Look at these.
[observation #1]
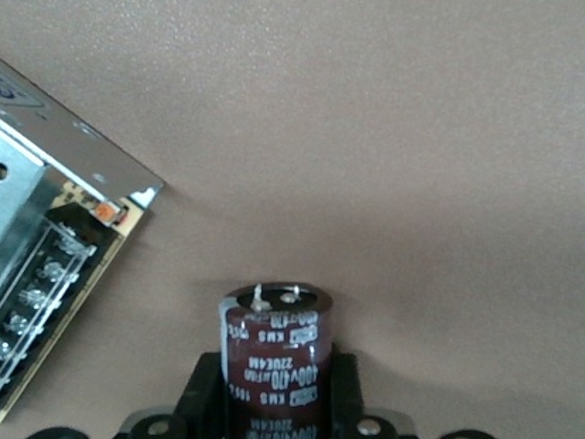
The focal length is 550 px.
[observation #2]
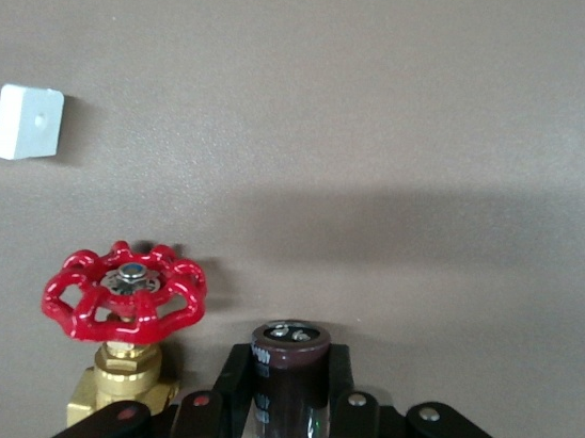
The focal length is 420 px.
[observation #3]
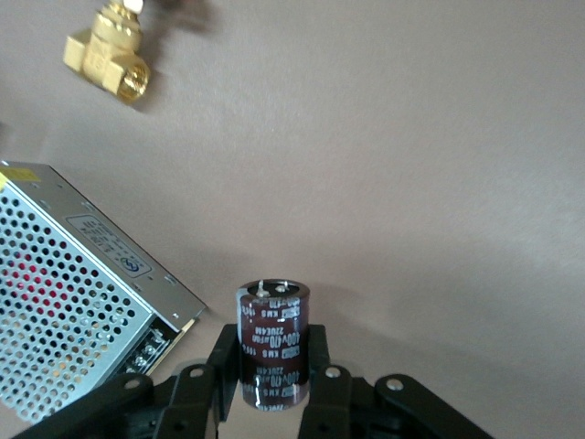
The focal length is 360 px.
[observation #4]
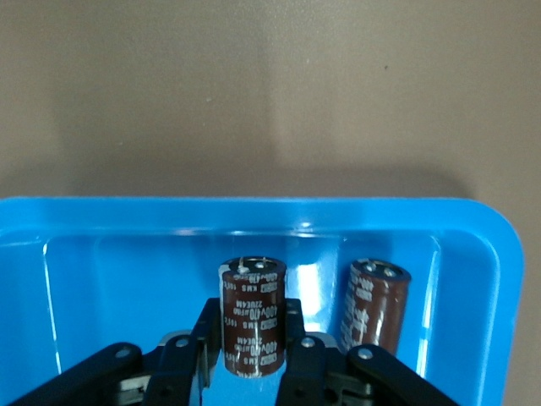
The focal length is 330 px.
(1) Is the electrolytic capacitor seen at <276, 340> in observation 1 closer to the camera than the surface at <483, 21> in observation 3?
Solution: Yes.
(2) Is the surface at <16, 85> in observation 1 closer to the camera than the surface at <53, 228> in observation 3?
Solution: Yes.
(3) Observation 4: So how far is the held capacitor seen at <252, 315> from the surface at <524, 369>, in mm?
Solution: About 182 mm.
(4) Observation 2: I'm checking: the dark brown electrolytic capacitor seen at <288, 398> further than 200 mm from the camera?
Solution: No.
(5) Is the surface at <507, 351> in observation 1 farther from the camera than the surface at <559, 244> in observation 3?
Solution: No.
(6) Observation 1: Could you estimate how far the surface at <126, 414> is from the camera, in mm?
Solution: About 175 mm.
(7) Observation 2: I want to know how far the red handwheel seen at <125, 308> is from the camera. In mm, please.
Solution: About 129 mm.
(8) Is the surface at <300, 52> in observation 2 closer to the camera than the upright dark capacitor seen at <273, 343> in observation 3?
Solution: No.
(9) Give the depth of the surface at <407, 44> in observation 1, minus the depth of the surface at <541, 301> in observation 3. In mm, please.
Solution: -43 mm.
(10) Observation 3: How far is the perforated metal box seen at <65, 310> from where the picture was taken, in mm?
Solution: About 179 mm.
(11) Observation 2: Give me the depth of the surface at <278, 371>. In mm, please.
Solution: About 141 mm.
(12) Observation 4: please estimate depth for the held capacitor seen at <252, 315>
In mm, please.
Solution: About 134 mm.
